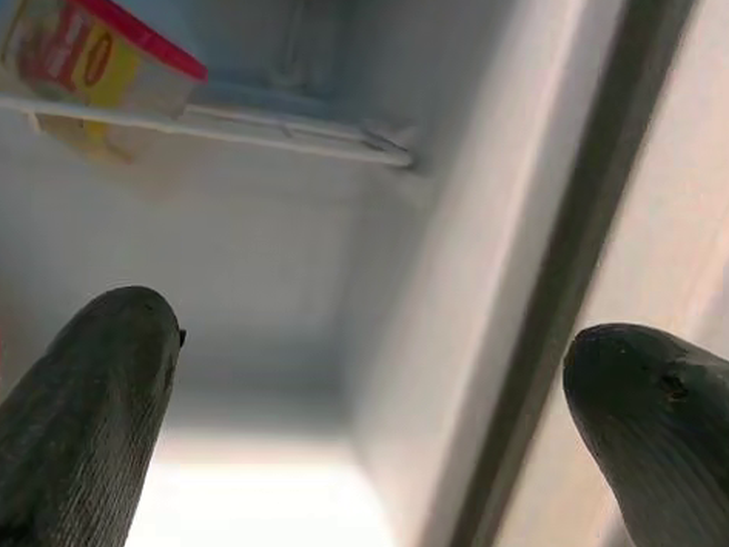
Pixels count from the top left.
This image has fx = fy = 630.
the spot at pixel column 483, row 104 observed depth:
26.6cm
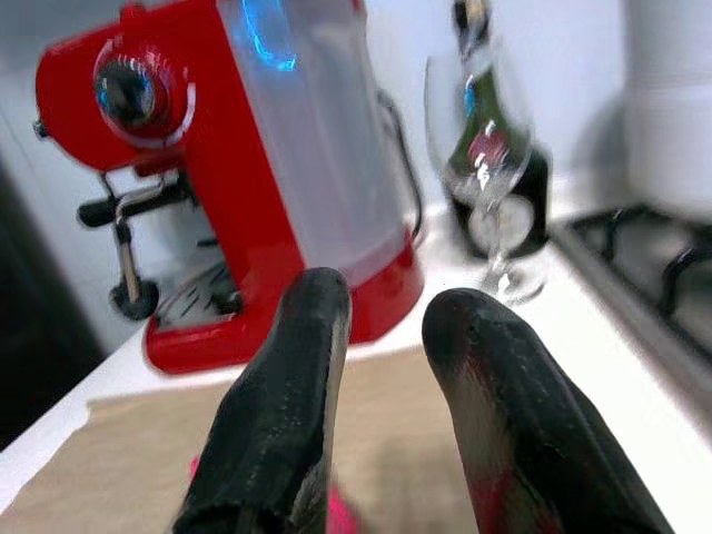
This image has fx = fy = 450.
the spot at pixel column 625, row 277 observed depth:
33.9cm
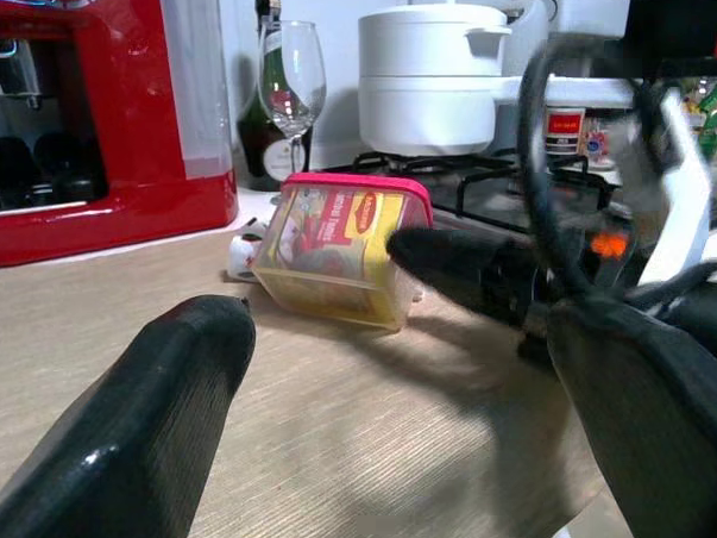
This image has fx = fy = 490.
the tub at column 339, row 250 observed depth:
25.5cm
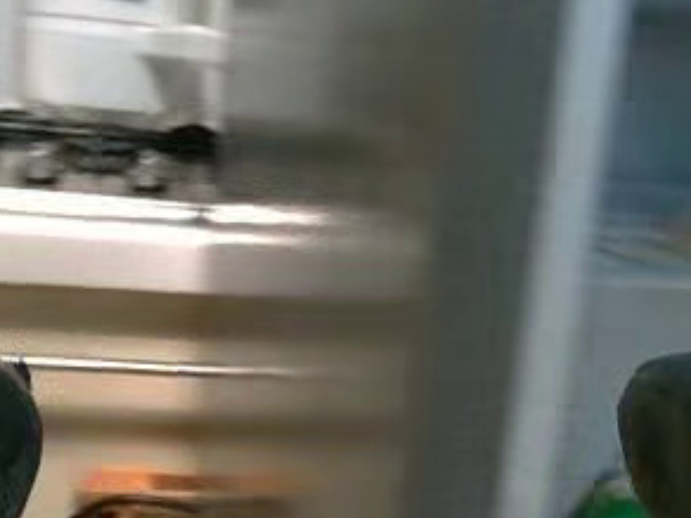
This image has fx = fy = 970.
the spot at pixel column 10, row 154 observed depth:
78.4cm
